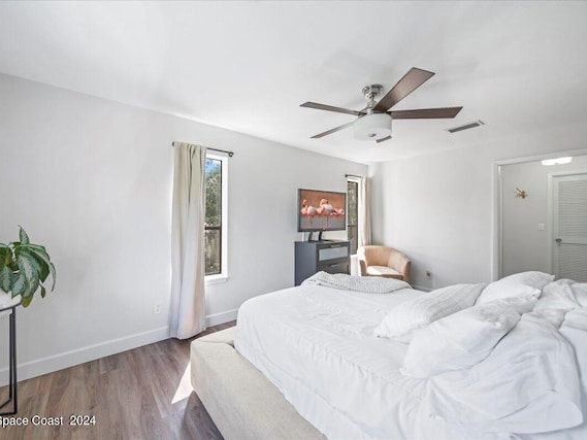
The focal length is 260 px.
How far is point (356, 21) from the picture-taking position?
4.99 ft

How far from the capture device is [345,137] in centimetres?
375

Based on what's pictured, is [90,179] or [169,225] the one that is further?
[169,225]

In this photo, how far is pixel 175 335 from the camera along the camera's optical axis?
112 inches

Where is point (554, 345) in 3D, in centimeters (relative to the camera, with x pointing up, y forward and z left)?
(-42, 92, -87)

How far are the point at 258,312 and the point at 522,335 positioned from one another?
1.38 meters

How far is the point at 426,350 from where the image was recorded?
1.10m

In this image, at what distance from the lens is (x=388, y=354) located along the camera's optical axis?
130cm

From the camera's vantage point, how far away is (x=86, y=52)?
5.77ft

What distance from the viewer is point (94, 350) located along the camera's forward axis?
7.81 feet

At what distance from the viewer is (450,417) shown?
0.92 m

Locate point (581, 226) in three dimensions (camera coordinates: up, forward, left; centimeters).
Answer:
(-10, 426, -441)

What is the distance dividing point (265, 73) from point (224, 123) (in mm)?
1221

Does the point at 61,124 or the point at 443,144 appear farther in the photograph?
the point at 443,144

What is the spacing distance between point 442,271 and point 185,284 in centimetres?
397

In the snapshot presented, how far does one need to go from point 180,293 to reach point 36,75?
2273 millimetres

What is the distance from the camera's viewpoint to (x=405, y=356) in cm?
120

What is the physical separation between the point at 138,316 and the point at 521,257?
5.90 m

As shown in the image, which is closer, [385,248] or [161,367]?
[161,367]

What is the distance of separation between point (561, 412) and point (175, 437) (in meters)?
1.85

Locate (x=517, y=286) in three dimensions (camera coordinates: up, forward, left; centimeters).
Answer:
(-41, 170, -138)

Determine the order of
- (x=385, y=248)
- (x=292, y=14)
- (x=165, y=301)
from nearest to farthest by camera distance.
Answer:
(x=292, y=14) < (x=165, y=301) < (x=385, y=248)

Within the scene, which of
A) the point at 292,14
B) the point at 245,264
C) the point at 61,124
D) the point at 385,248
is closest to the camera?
the point at 292,14
